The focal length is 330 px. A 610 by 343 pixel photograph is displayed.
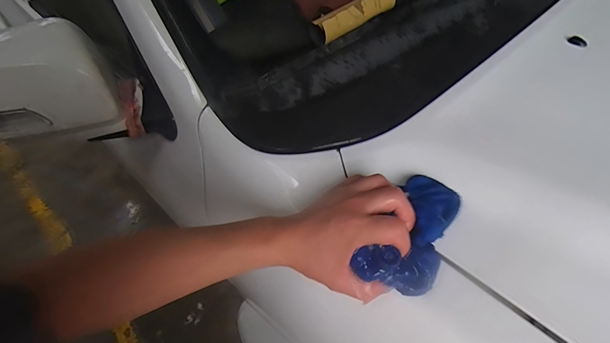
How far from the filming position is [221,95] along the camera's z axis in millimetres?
482

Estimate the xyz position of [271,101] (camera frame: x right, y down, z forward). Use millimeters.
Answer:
(-49, -102, 476)

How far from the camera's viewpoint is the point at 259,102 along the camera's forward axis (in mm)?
481

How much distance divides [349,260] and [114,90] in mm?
489

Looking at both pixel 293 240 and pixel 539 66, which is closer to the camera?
pixel 293 240

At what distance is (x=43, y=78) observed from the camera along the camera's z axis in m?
0.469

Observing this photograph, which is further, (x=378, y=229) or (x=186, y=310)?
(x=186, y=310)

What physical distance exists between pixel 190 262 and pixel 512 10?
667mm

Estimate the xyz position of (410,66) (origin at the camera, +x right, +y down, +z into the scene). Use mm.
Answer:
(157, -156, 488)

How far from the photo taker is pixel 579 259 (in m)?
0.985

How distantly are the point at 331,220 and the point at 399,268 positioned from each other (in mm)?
76

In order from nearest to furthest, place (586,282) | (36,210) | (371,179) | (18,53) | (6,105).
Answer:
(371,179)
(6,105)
(18,53)
(586,282)
(36,210)

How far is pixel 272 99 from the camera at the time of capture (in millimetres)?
478

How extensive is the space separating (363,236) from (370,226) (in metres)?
0.011

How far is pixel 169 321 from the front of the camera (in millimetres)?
1498

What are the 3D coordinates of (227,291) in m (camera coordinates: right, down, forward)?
(-0.370, 0.573, 1.560)

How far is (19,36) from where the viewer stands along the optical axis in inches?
19.62

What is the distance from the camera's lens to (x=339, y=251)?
305 millimetres

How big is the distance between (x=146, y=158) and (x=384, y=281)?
560mm

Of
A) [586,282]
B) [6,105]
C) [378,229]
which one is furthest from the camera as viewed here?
[586,282]

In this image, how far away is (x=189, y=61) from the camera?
0.483m

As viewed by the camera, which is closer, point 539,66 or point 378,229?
point 378,229

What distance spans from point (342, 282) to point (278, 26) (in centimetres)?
52.6
